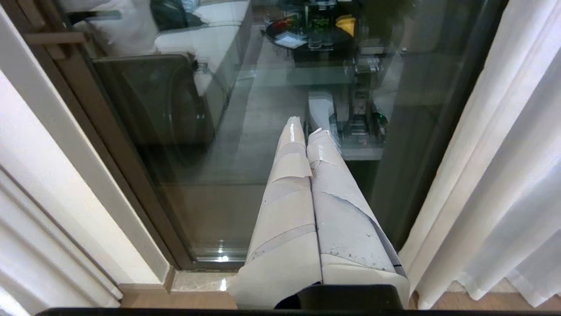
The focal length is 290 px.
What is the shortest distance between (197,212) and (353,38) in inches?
31.53

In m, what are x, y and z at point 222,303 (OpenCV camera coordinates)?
(-0.249, 0.594, 1.228)

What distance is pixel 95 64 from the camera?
66.4cm

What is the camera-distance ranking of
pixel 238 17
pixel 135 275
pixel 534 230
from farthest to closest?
pixel 135 275 → pixel 534 230 → pixel 238 17

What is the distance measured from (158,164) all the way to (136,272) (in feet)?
1.79

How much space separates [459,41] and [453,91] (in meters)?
0.12

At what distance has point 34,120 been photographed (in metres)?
0.64

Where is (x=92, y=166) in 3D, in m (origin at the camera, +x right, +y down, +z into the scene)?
(-0.526, 0.005, 0.792)

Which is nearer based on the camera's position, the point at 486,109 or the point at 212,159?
the point at 486,109

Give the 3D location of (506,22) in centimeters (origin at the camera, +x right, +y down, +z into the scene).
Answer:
(43.0, -27.1, 53.8)

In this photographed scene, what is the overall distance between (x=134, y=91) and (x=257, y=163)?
1.266 feet

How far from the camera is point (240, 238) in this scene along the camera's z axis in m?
1.20

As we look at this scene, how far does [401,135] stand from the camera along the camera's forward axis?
2.549 feet

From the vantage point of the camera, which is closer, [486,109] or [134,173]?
[486,109]

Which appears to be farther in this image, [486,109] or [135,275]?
[135,275]

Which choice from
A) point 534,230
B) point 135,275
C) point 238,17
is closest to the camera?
point 238,17

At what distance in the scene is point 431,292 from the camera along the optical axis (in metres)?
1.08

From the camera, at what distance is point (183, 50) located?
0.65 m

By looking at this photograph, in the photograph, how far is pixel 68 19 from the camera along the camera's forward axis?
1.951 ft

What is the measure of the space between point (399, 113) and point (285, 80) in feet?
0.99

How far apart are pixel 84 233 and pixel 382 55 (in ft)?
3.48

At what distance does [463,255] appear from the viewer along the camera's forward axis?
0.88 m

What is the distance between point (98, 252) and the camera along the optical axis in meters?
1.05
